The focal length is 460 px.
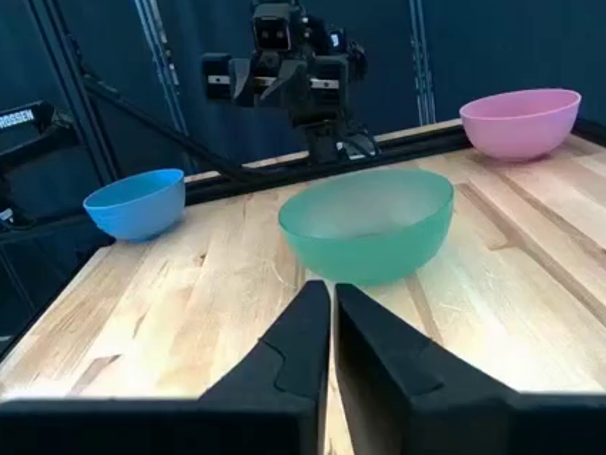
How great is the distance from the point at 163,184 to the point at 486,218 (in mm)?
484

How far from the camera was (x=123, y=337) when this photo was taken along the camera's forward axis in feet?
1.461

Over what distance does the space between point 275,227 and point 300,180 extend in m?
0.176

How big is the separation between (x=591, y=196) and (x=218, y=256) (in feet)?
1.399

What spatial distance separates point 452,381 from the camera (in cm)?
6.2

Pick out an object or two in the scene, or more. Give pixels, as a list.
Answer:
- muted green bowl (370, 226)

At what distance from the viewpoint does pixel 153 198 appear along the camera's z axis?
2.069 ft

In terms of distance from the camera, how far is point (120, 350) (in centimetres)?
42.6

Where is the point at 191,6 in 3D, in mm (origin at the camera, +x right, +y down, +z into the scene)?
(-349, -692, 1428)

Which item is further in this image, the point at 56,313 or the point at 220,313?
the point at 56,313

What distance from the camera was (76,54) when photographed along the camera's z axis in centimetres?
68.7

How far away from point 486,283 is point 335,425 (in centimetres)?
19.0

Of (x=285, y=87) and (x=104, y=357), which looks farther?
(x=285, y=87)

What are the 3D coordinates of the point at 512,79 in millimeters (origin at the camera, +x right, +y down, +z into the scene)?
(637, -451, 1422)

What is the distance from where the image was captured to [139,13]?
4.730 ft

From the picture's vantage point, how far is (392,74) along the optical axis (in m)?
1.440

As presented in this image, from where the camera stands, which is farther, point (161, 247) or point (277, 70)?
point (161, 247)

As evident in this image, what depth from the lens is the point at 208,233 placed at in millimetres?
648
